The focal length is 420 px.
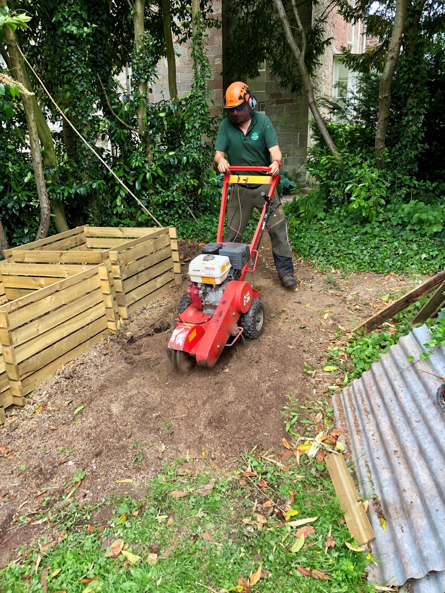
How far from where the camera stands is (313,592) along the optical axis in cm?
202

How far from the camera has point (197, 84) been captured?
6949 millimetres

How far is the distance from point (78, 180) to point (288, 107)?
693 cm

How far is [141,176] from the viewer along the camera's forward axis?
22.3ft

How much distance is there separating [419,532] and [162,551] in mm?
1305

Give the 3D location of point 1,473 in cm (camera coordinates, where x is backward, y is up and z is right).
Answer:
(-287, -120, -150)

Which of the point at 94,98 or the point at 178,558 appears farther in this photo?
the point at 94,98

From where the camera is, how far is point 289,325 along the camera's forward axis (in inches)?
173

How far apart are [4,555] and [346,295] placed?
13.3ft

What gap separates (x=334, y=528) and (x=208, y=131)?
6746mm

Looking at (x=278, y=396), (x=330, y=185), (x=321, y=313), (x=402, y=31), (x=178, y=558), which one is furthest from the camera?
(x=330, y=185)

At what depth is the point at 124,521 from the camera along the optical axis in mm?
2422

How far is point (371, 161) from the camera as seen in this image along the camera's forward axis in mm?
6480

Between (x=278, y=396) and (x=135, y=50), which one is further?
(x=135, y=50)

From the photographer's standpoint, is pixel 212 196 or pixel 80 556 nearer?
pixel 80 556

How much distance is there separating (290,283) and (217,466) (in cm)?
275

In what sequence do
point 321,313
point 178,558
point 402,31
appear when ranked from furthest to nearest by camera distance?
point 402,31 > point 321,313 > point 178,558

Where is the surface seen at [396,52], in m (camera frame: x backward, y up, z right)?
(-5.94, 3.42, 2.44)

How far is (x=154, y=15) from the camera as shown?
8.23 m

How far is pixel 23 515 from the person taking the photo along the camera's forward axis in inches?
99.7

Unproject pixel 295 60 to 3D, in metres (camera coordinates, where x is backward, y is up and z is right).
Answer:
(-9.99, 5.56, 1.72)

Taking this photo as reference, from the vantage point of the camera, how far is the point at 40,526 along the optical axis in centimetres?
246

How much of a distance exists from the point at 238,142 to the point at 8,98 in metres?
3.17
